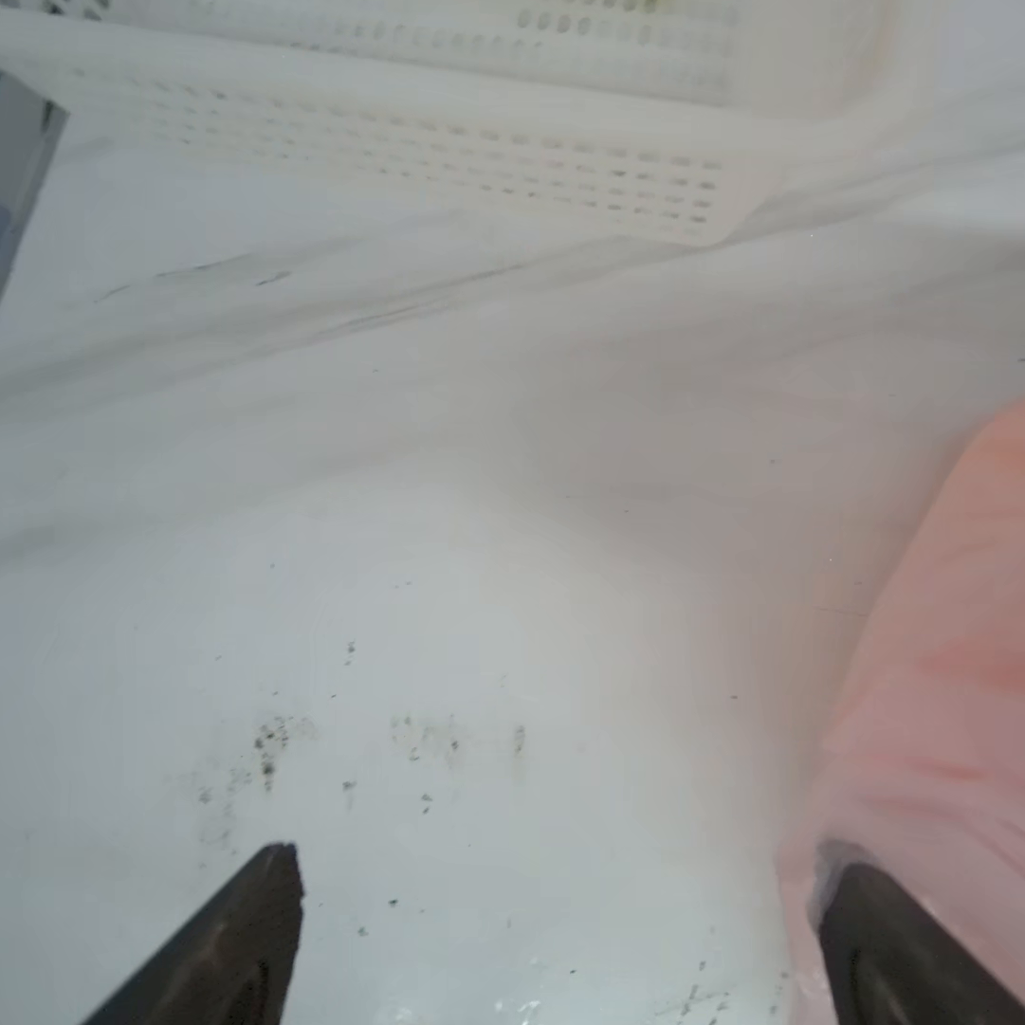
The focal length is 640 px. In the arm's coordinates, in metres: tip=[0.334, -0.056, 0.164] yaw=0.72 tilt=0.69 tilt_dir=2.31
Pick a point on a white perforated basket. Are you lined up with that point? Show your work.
White perforated basket: at (674, 138)
Where the gripper would land if lowered vertically: (569, 755)
Error right in the image ≈ 0.031 m
Error up in the image ≈ 0.164 m
Image right, in the arm's axes = (cos(yaw), sin(yaw)) = (cos(0.72), sin(0.72)) = (0.752, 0.659)
Image up, in the arm's axes = (-sin(yaw), cos(yaw)) = (-0.659, 0.752)
Move = error right × image right + error up × image up = 0.031 × (0.752, 0.659) + 0.164 × (-0.659, 0.752) = (-0.085, 0.144) m
Target = tip + move = (0.334, -0.056) + (-0.085, 0.144) = (0.249, 0.088) m
Distance to move = √((-0.085)² + 0.144²) = 0.167 m
Lined up (within 0.02 m)? 0.167 ≥ 0.02, so no
